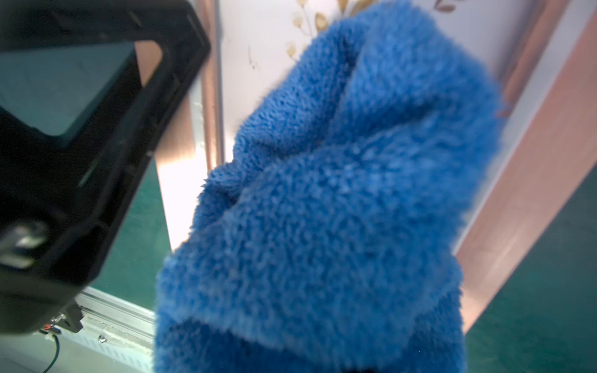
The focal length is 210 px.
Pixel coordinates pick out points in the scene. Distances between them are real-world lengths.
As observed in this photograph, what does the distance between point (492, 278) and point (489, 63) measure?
0.269 ft

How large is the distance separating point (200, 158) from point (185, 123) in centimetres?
1.5

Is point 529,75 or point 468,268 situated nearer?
point 529,75

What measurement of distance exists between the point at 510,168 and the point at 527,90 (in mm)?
24

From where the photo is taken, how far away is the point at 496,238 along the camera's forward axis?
85mm

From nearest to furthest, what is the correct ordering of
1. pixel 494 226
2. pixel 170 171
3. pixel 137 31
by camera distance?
pixel 137 31
pixel 494 226
pixel 170 171

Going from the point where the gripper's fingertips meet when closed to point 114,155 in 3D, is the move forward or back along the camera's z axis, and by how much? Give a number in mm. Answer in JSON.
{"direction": "back", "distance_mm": 38}

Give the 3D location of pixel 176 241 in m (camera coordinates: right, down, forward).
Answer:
(-0.072, 0.032, 0.124)

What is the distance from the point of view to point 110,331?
23.1 cm

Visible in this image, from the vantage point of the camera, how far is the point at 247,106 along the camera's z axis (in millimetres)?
89

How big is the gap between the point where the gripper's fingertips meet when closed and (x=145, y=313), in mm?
191

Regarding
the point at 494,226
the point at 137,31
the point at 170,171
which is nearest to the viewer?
the point at 137,31

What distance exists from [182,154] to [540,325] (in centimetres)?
19.5

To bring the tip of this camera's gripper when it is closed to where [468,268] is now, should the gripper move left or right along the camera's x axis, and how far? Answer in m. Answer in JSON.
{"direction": "right", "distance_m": 0.075}

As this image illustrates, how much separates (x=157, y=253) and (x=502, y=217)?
0.202 meters

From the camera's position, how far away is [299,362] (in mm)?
42

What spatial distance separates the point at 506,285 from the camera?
101 mm

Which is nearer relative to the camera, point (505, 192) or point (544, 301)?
point (505, 192)

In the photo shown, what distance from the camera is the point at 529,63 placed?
0.211ft

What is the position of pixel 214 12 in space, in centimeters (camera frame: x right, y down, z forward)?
(-3.0, -5.8, 7.6)

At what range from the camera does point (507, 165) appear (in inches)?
2.91

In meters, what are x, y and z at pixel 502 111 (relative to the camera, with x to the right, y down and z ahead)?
(0.066, -0.022, 0.067)

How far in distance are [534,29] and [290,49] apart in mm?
74

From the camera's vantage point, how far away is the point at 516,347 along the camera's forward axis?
11.5 cm

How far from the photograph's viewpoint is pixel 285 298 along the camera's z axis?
4.4 cm

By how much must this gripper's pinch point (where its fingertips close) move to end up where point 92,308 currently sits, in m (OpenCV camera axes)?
(-0.219, 0.073, 0.128)

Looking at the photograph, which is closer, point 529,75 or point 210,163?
point 529,75
